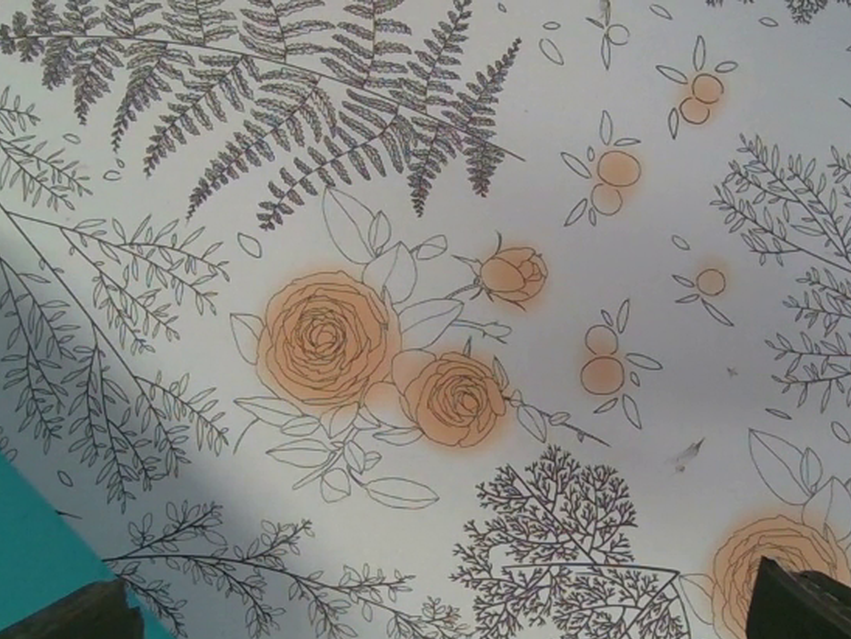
measured fingertip distance to the floral table cover at pixel (468, 314):
4.4in
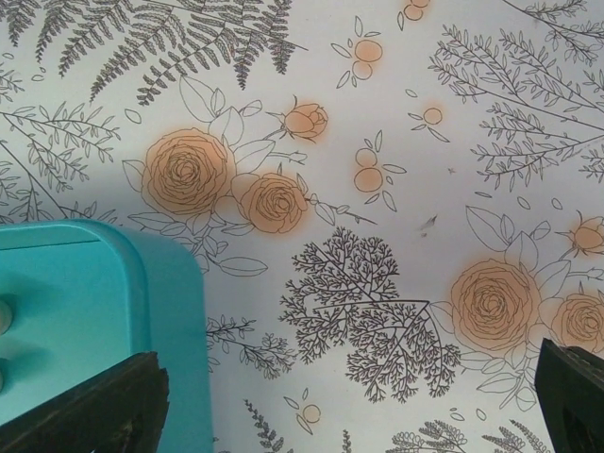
measured fingertip distance to the teal tray at pixel (98, 283):
5.2in
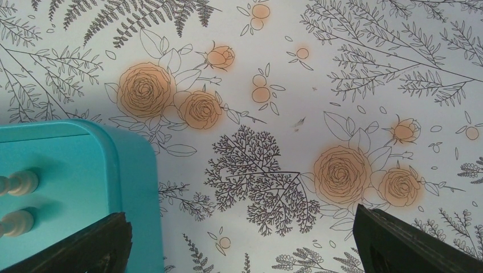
measured fingertip distance to the pawn at pixel (19, 185):
5.9in
